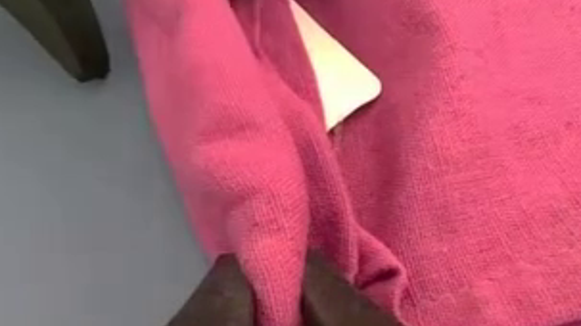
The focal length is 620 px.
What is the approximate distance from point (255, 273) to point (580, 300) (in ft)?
0.189

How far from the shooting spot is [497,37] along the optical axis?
0.144m

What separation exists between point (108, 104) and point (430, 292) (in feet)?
0.276

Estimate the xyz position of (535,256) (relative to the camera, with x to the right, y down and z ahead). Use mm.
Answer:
(44, 17, 118)

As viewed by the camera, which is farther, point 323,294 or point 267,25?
point 267,25

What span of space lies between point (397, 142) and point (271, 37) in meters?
0.037

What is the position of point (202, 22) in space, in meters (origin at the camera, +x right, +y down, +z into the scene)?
(-0.018, -0.028, 0.124)

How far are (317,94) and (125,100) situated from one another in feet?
0.152

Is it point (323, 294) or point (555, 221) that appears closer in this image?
point (323, 294)

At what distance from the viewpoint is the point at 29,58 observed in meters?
0.156

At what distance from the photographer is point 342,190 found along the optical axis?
11.8 centimetres

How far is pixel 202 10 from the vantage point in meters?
0.125

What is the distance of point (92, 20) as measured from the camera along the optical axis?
144mm

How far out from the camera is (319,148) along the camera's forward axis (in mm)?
120

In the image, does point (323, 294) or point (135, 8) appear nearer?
point (323, 294)

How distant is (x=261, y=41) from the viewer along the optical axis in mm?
138

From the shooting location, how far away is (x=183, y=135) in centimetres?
11.7

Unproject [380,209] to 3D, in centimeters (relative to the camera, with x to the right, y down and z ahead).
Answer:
(1.7, 0.9, 12.6)

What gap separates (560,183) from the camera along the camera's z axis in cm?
12.6

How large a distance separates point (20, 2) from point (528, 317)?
0.125 m

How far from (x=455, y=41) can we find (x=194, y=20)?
0.058 metres
